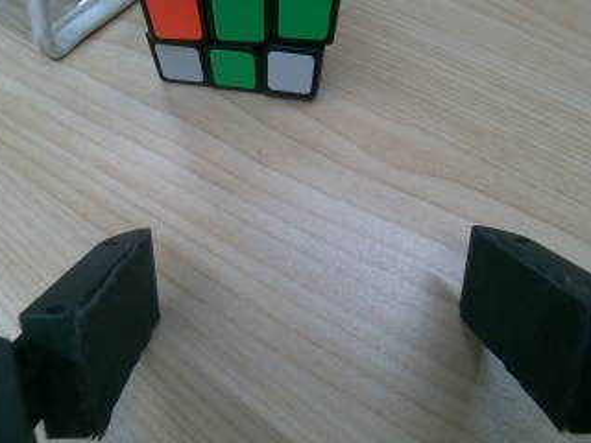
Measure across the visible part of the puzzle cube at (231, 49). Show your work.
Physical size ≈ 5.4 cm
Edges: (152, 49), (324, 49)
Size in pixels = 324 - 152 = 172 px
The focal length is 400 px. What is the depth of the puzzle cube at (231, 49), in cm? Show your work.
Distance = focal length × physical size / size in pixels = 400 × 5.4 / 172 = 12.6 cm
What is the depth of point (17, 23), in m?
0.159
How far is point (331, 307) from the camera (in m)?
0.103
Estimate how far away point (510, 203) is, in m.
0.117
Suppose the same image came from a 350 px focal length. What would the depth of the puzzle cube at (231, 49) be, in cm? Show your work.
Distance = focal length × physical size / size in pixels = 350 × 5.4 / 172 = 11.0 cm
